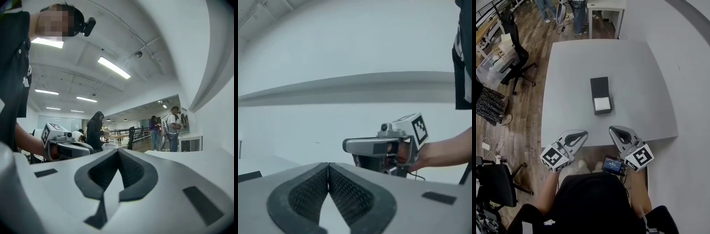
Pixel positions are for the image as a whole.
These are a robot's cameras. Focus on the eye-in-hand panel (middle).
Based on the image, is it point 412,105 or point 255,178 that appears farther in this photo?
point 412,105

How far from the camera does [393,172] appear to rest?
208 mm

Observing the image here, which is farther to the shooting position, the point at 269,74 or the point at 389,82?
the point at 269,74

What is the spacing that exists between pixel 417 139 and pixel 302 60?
1042mm

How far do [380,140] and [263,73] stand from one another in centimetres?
154.2

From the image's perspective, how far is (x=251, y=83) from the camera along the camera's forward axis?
3.313ft

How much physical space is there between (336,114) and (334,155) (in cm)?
33.7

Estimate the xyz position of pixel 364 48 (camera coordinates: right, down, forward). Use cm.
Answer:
(9.0, -50.4, 72.1)

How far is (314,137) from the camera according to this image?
2.853ft

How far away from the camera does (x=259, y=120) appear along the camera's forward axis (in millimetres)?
1046

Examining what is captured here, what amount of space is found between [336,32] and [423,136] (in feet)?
3.402

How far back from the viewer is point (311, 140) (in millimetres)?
871

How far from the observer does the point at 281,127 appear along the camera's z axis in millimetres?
954

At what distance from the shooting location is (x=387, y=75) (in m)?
0.695

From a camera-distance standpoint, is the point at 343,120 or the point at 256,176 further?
the point at 343,120

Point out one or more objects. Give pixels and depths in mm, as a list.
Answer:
- container (248, 176): 236 mm

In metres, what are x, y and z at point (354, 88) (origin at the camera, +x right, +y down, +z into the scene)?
(-0.001, -0.228, 0.855)

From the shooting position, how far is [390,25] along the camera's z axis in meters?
0.709
